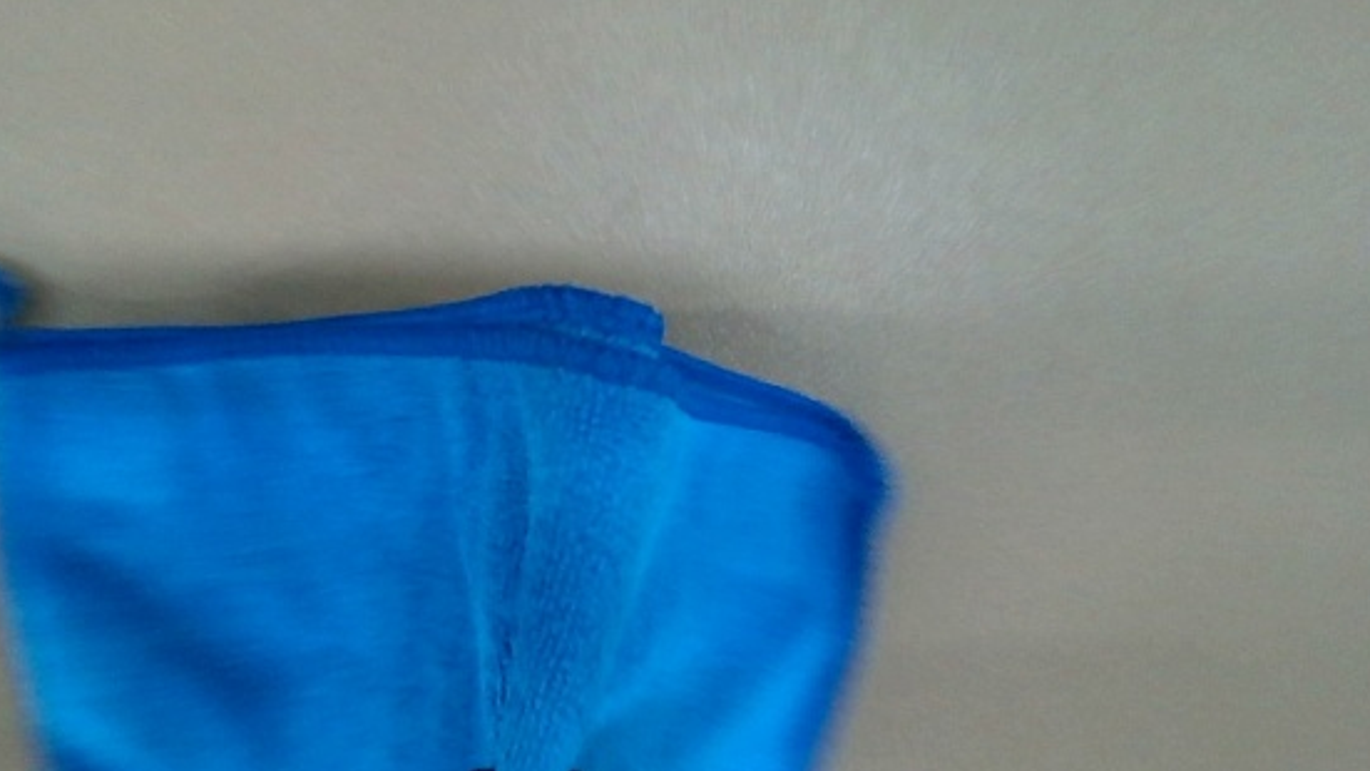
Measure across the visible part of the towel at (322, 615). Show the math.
Real span ≈ 17.0 cm
Endpoints: (3, 588), (847, 662)
Apparent span = √((847 − 3)² + (662 − 588)²) = 847 px
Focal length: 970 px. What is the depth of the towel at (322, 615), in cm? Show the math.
Depth = focal length × real span ÷ apparent span = 970 × 17.0 ÷ 847 = 19.5 cm
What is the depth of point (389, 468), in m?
0.18
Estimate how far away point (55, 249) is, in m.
0.18
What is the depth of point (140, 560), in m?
0.19
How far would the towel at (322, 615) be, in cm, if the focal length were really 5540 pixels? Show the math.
Depth = focal length × real span ÷ apparent span = 5540 × 17.0 ÷ 847 = 111.2 cm
